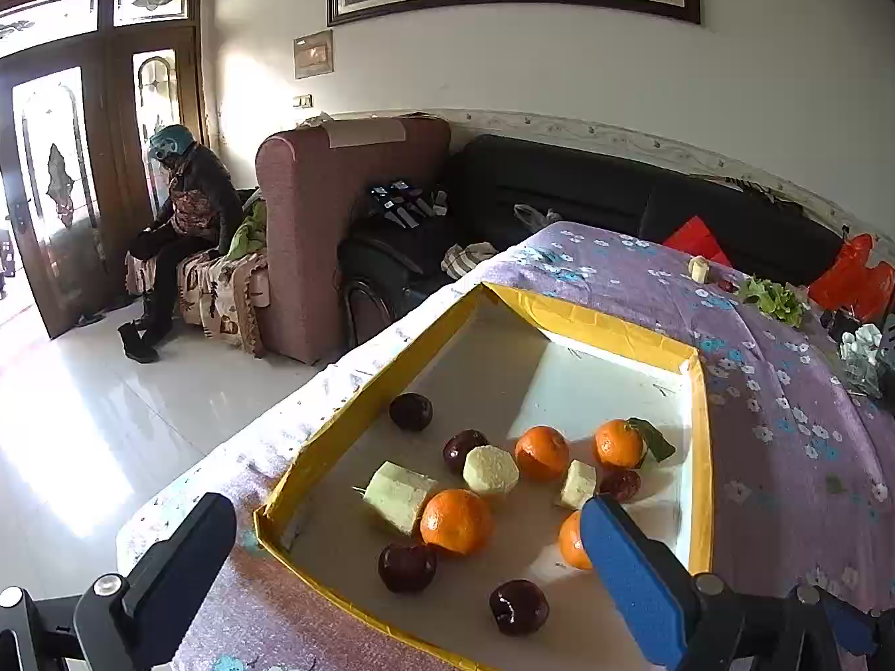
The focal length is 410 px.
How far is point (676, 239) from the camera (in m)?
1.007
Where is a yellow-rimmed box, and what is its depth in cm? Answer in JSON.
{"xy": [509, 360], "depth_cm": 35.3}
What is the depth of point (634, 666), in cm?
14.5
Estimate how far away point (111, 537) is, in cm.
96.6
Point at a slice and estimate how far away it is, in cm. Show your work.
Pixel: (398, 492)
Endpoints: (369, 483), (422, 508)
Span in the image = sqrt((422 - 369)**2 + (508 - 483)**2) = 59 px
True span ~ 3.1 cm
Depth = focal length * true span / span in the image = 410 * 3.1 / 59 = 21.5 cm
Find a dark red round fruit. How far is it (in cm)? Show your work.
Pixel: (465, 441)
Endpoints: (447, 466), (478, 431)
Span in the image = sqrt((478 - 447)**2 + (466 - 431)**2) = 47 px
True span ~ 3.0 cm
Depth = focal length * true span / span in the image = 410 * 3.0 / 47 = 26.2 cm
